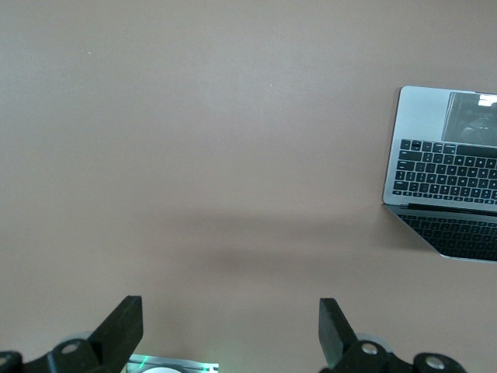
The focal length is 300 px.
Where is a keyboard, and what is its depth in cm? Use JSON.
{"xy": [433, 170], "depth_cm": 53.8}
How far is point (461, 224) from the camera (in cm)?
48.5
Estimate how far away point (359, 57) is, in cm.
51.6
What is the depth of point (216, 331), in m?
0.61
